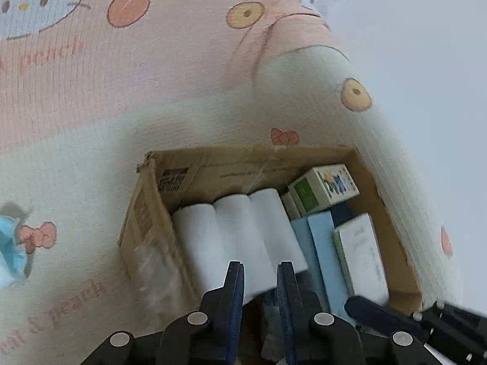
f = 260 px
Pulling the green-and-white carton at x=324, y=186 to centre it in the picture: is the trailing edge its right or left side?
Right.
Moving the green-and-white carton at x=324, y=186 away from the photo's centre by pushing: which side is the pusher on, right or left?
Left.
